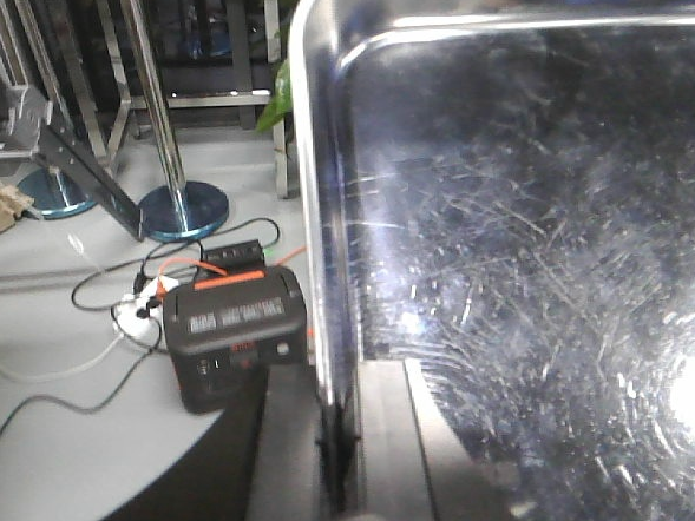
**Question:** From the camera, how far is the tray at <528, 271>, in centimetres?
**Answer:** 18.6 centimetres

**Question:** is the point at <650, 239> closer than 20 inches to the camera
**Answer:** yes

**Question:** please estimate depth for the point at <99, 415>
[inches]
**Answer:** 47.2 inches

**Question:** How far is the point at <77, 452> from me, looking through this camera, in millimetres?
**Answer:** 1136 millimetres

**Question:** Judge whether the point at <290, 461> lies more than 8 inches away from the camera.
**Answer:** no

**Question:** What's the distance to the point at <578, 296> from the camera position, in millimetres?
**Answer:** 184 millimetres

